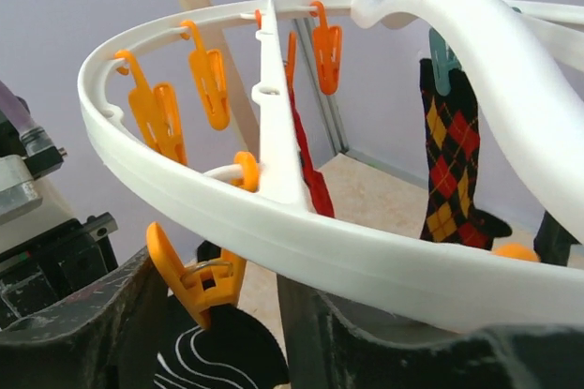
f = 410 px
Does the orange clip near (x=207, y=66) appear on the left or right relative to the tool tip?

The orange clip near (x=207, y=66)? left.

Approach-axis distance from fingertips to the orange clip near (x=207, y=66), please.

The orange clip near (x=207, y=66) is 17.2 centimeters ahead.

